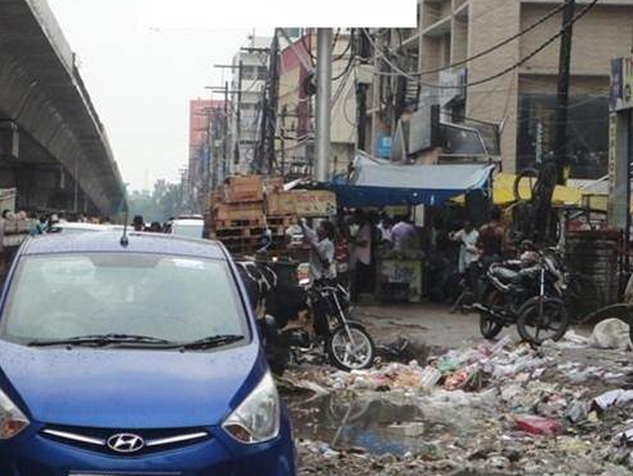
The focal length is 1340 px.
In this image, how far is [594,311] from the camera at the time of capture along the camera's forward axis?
63.1 feet

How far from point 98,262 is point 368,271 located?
19365 millimetres

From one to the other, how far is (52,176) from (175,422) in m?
70.2

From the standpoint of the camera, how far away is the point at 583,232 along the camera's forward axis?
67.1 ft

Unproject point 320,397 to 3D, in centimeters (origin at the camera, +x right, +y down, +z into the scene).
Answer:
(3, 154, 1317)

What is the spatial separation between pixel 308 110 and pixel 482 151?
38744 millimetres

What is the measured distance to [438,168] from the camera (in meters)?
27.7

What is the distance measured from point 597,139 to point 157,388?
129 ft

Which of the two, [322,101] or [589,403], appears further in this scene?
[322,101]

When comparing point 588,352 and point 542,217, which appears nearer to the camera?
point 588,352

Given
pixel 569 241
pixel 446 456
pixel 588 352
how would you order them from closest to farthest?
pixel 446 456 → pixel 588 352 → pixel 569 241

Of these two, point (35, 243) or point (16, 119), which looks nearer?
point (35, 243)

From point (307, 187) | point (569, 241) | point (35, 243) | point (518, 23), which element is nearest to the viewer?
point (35, 243)

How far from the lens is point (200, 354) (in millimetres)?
6661

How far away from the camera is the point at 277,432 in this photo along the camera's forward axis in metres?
6.21

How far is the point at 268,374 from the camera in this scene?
6.61 meters

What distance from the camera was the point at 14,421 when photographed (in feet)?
19.3

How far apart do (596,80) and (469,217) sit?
1652 centimetres

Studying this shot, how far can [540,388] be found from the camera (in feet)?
43.2

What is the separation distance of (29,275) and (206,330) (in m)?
1.08

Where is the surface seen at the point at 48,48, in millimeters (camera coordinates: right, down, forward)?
(-7275, -5135, 35800)

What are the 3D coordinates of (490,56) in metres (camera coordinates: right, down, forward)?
(5.52, -5.79, 42.96)

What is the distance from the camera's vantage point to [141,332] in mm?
6925
